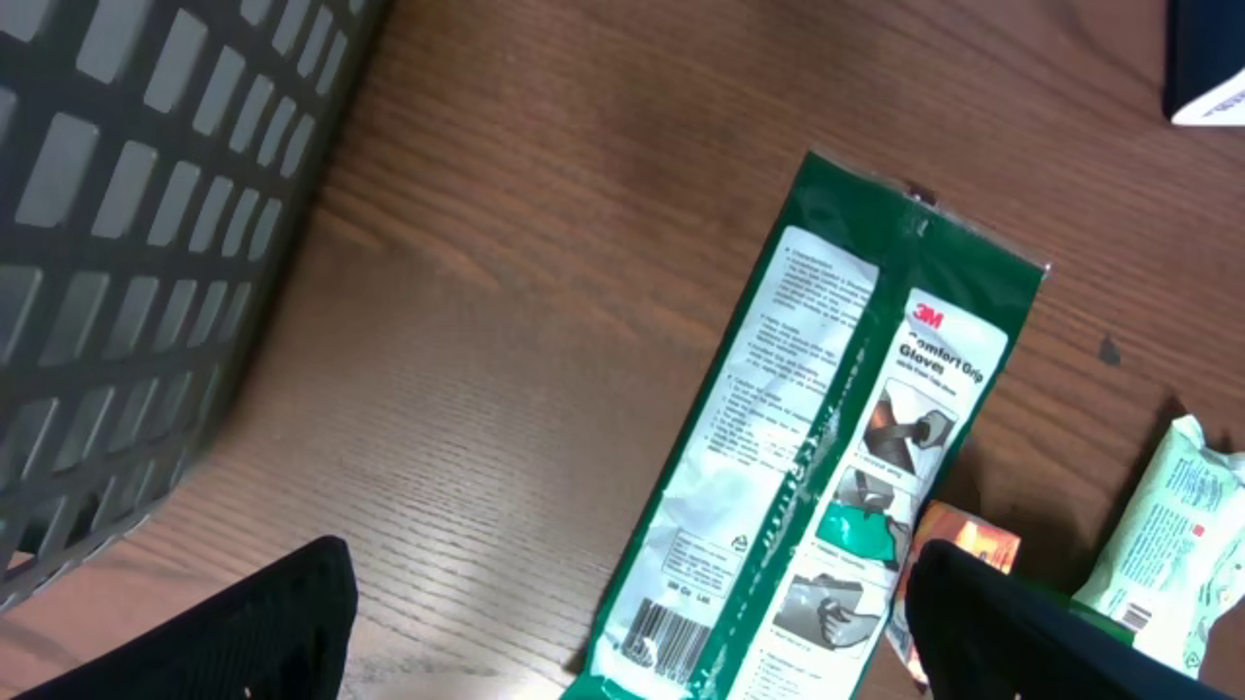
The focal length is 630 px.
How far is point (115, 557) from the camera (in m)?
0.30
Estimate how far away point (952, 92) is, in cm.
32.1
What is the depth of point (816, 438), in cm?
30.7
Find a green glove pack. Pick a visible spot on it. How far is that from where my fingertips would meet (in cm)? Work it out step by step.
Where the fingertips would meet: pixel (620, 574), depth ≈ 9.5 cm
Green glove pack: pixel (888, 300), depth ≈ 31.2 cm
Forward = object depth - fingertip depth = 31.2 - 9.5 = 21.7 cm
Right of the fingertips ≈ 13.0 cm
Down from the fingertips ≈ -5.9 cm
Total distance = sqrt(forward^2 + right^2 + down^2) = sqrt(21.7^2 + 13.0^2 + (-5.9)^2) = 26.0 cm
